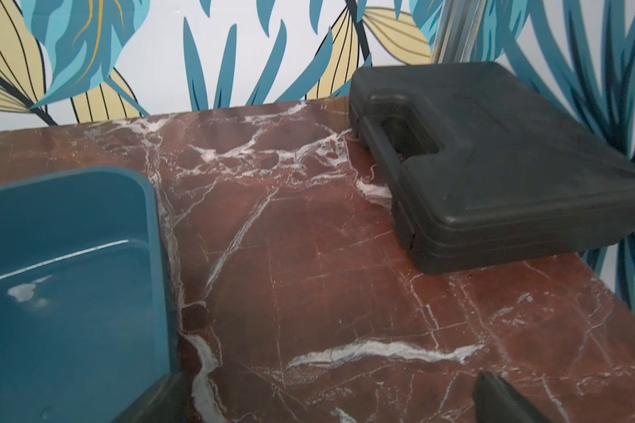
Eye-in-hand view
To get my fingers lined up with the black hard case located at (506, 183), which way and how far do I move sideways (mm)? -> 125 millimetres to the right.
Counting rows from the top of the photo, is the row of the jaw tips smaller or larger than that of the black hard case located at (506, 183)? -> Larger.
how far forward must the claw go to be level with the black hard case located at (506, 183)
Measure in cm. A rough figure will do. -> 14 centimetres.
